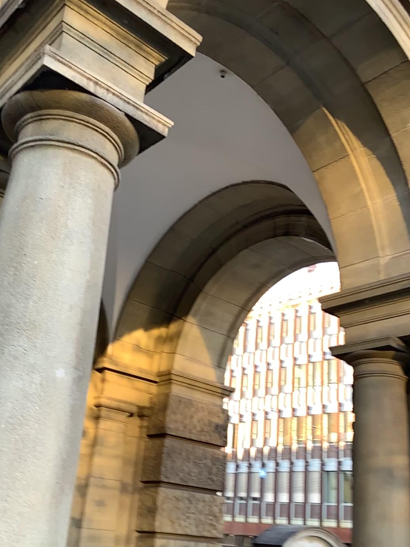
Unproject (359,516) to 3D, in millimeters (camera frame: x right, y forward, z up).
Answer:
(998, 3981, -1563)

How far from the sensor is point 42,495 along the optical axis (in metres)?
1.64

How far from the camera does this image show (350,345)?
4.50m

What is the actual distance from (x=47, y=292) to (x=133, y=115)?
72 centimetres

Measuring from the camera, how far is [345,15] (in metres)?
3.91

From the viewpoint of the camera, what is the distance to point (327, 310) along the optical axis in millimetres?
4735

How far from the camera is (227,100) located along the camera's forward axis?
4.77m

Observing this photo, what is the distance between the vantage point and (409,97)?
4167mm

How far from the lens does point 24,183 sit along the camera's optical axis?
6.61 ft

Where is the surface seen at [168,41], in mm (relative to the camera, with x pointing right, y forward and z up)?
(-135, 2337, 852)

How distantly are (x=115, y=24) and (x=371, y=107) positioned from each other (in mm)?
2594

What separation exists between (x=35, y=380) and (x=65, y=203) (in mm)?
577

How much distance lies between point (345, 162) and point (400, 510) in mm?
2454

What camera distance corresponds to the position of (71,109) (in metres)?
2.11

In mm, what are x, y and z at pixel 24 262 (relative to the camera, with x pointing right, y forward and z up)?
(-546, 1889, 32)

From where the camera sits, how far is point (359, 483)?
404 centimetres

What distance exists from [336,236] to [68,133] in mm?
3149

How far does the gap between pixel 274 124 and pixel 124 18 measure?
273 cm
